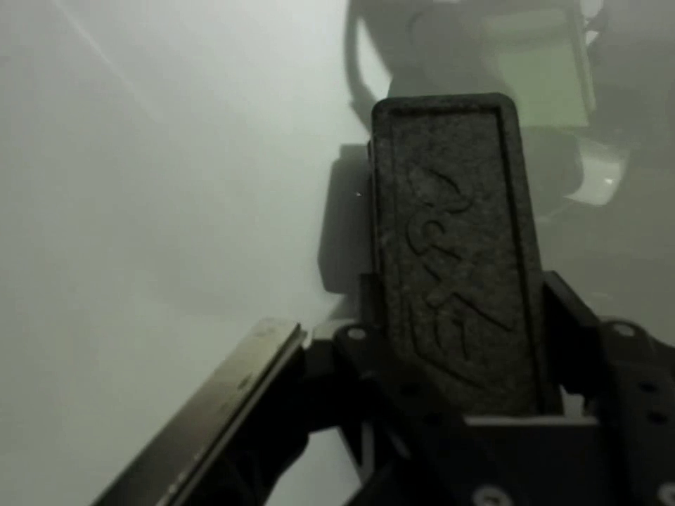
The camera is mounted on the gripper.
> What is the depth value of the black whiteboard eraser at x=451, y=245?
15cm
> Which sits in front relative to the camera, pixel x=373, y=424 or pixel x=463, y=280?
Pixel x=373, y=424
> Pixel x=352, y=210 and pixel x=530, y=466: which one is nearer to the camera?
Pixel x=530, y=466
